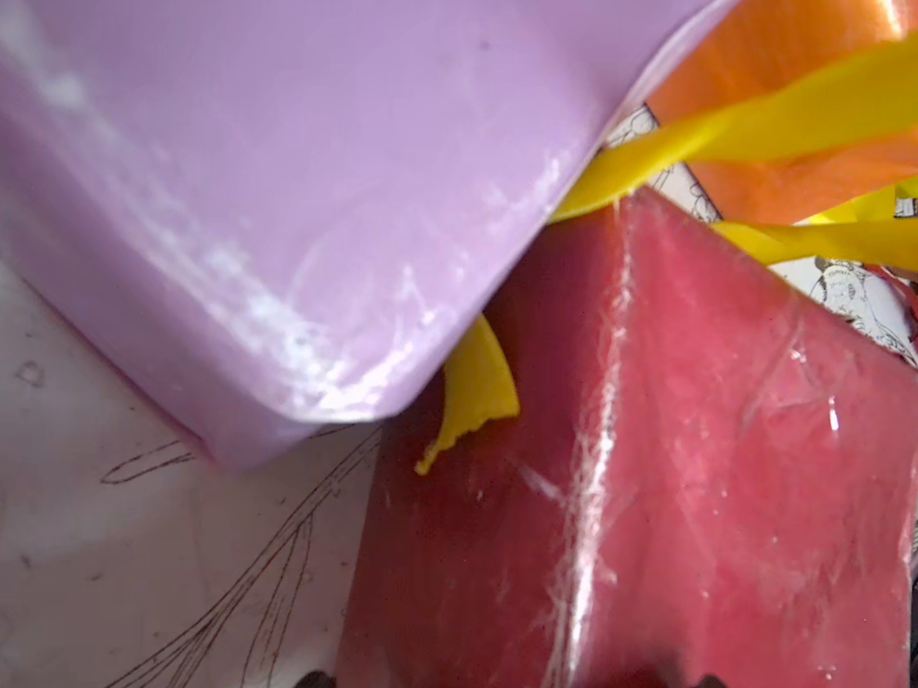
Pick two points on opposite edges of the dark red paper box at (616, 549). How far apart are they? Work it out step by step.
Real size ~ 13.7 cm
Edges: (365, 534), (907, 568)
Size in the image = sqrt((907 - 365)**2 + (568 - 534)**2) = 543 px
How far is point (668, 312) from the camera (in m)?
0.090
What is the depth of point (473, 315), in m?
0.067
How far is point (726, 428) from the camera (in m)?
0.100
